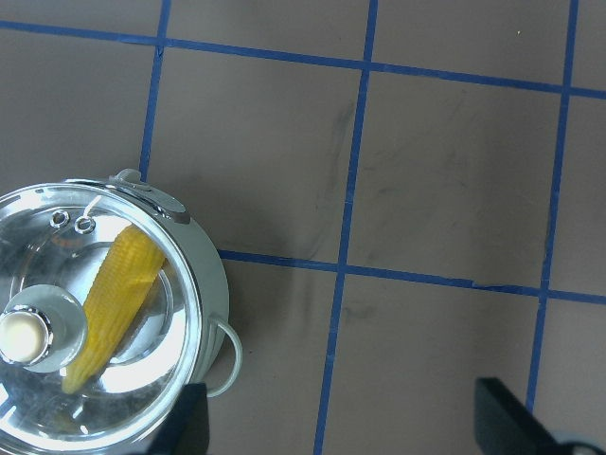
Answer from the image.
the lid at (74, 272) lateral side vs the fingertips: left
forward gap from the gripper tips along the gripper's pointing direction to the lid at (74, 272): 309 millimeters
